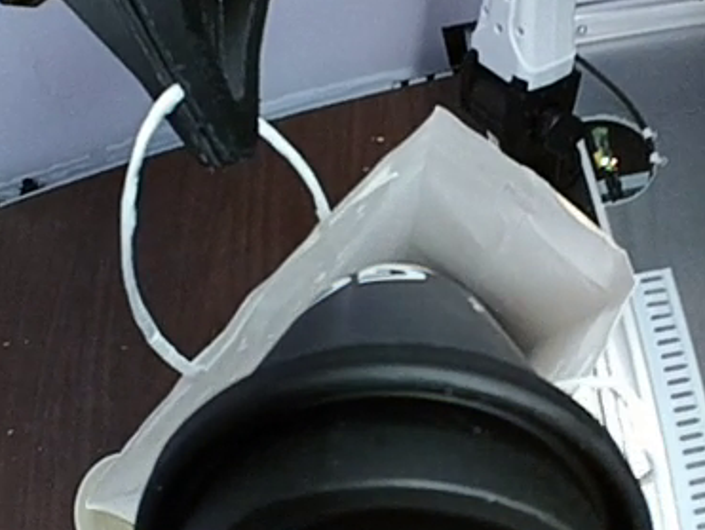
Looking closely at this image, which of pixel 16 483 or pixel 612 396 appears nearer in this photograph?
pixel 612 396

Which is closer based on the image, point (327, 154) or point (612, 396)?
point (612, 396)

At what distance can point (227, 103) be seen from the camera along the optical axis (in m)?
0.174

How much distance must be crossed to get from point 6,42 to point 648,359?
29.29 inches

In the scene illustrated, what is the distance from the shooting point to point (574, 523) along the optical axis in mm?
71

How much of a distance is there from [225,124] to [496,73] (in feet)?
0.992

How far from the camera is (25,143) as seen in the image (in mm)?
795

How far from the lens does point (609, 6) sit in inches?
24.58

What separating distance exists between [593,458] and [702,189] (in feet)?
1.673

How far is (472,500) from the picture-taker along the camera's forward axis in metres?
0.069

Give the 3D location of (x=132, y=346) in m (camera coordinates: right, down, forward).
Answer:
(-0.222, 0.081, 0.617)

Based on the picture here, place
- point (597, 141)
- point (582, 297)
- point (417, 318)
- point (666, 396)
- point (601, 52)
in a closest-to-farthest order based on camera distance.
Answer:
point (417, 318), point (582, 297), point (666, 396), point (597, 141), point (601, 52)

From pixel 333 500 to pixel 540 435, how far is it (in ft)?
0.097

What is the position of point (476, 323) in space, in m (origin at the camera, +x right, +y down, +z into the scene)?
(0.025, 0.012, 0.125)

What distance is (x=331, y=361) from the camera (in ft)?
0.264

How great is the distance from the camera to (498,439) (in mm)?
77

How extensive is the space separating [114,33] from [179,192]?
55.1 cm

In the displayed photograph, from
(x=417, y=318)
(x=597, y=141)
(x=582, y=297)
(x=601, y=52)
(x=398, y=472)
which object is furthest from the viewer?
(x=601, y=52)

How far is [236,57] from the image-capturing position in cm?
18.6

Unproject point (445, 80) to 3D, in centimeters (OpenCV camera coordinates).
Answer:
(9.7, -19.5, 65.3)

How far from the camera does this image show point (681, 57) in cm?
57.4

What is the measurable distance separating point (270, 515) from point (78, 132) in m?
0.826

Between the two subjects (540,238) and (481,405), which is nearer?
(481,405)
